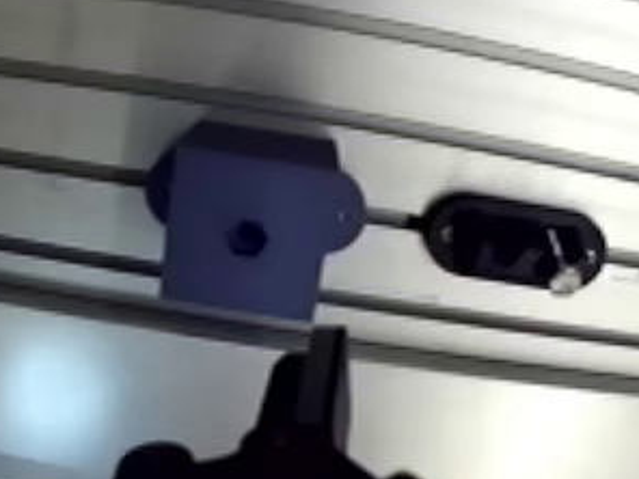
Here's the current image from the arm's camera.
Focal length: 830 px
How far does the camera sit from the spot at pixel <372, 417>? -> 18.8 in
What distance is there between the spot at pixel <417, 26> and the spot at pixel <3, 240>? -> 10.4 in
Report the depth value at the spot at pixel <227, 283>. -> 15.3 in
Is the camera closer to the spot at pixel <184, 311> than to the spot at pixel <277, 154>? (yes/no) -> No
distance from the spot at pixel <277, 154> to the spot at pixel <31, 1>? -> 6.5 in
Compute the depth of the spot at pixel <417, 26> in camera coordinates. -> 16.7 in
